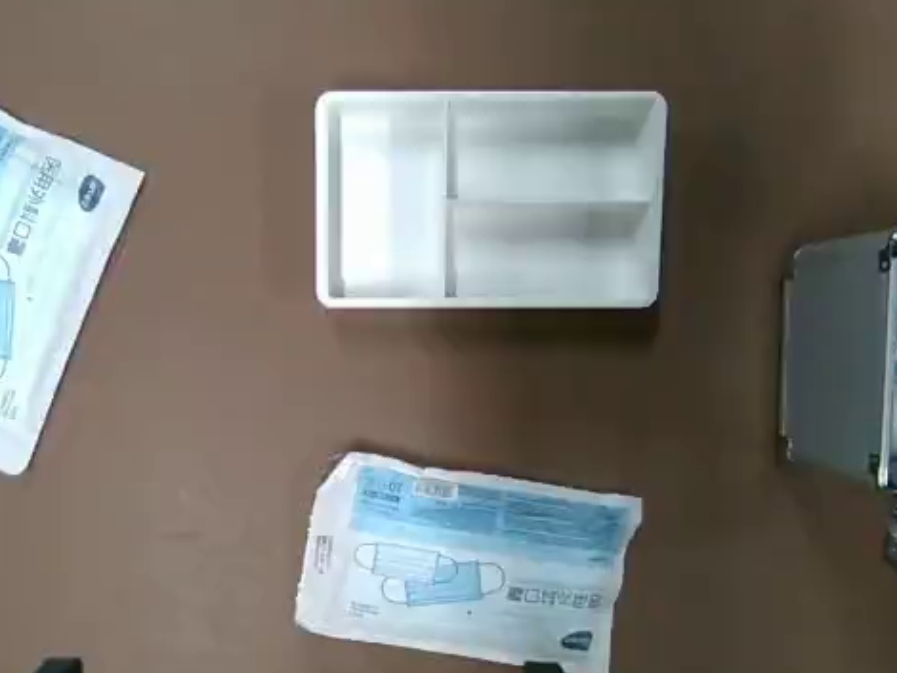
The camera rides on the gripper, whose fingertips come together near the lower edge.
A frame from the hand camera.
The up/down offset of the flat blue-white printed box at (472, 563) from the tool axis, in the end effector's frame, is 97 mm down.
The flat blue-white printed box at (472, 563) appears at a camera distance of 551 mm.
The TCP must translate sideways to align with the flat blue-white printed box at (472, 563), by 95 mm right.
